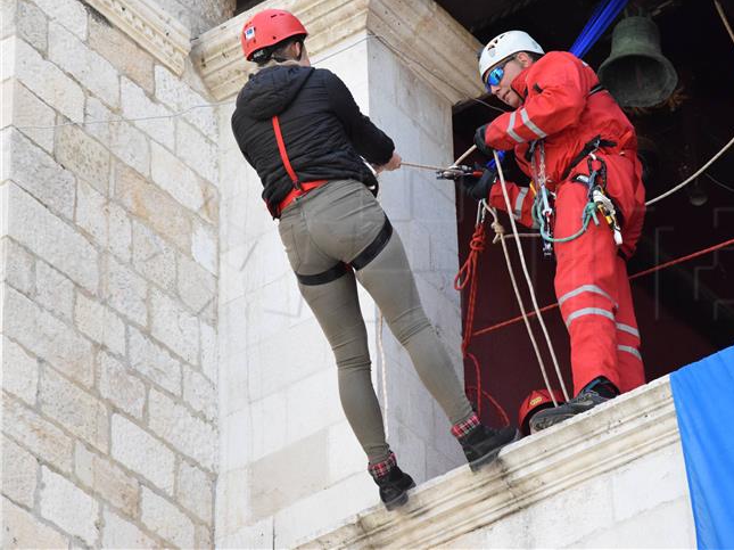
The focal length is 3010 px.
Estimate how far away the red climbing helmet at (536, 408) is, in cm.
1208.2
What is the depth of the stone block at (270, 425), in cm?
1215.0
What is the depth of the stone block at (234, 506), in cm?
1203.8
